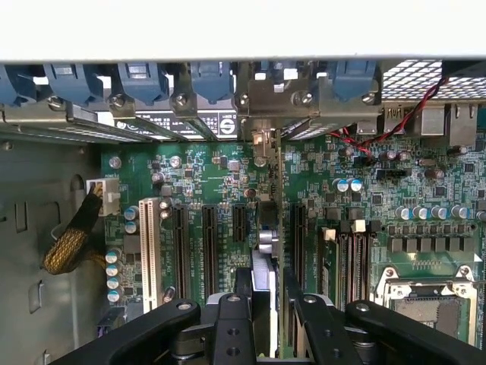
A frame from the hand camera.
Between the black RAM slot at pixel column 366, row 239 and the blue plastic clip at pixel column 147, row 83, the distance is 181 mm.
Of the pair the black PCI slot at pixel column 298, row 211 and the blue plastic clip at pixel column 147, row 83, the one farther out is the black PCI slot.
